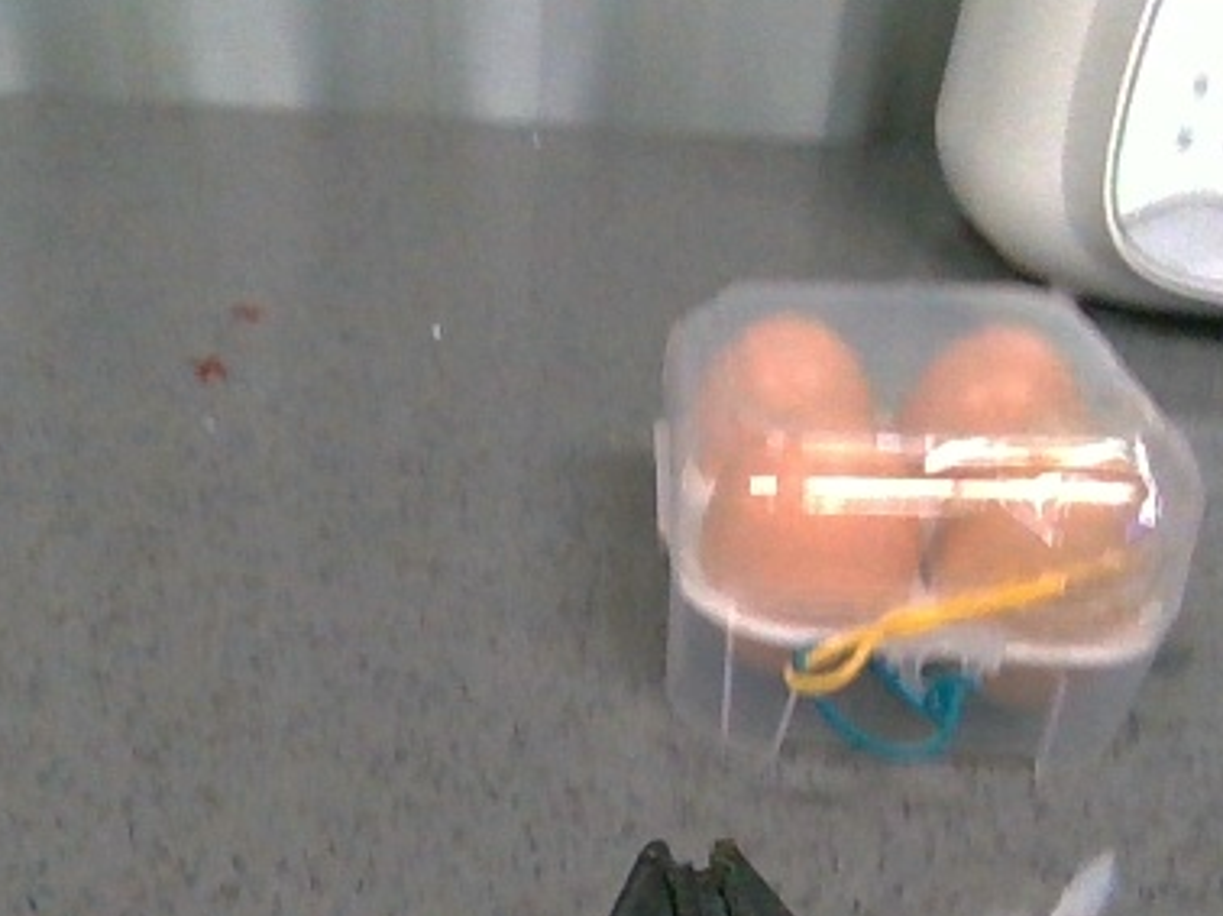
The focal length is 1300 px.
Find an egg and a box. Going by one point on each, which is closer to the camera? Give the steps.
Egg: at (791, 373), depth ≈ 27.6 cm
Box: at (933, 509), depth ≈ 23.9 cm
Depths: 23.9 < 27.6
Answer: box
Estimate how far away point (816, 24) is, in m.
0.66
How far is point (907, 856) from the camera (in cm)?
23.8
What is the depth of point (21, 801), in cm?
23.8
